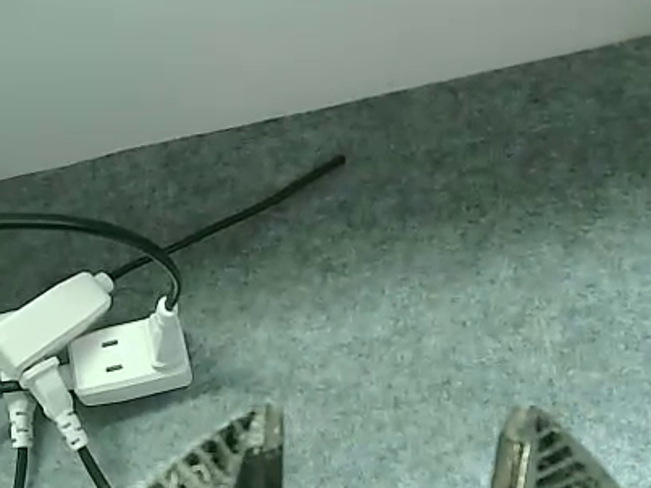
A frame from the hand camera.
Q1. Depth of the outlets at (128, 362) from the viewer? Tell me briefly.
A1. Looks like 31.4 cm.

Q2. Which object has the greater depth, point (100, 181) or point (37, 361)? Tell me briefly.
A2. Point (100, 181), it's more distant.

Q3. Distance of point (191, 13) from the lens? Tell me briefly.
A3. I'd estimate 32.8 cm.

